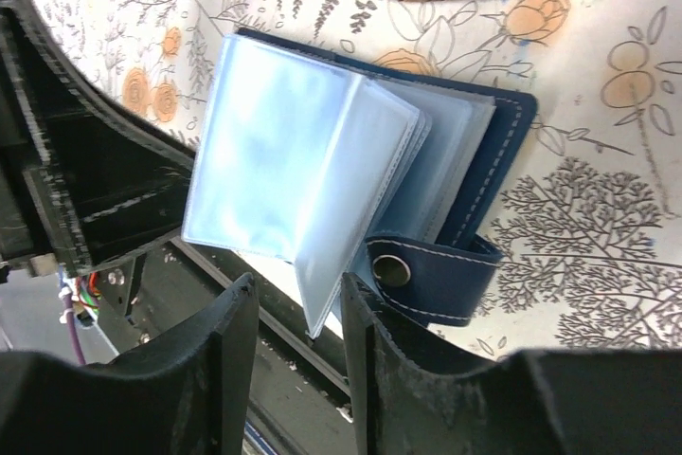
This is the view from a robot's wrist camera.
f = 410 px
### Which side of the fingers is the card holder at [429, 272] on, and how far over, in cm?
Best guess: 4.0cm to the right.

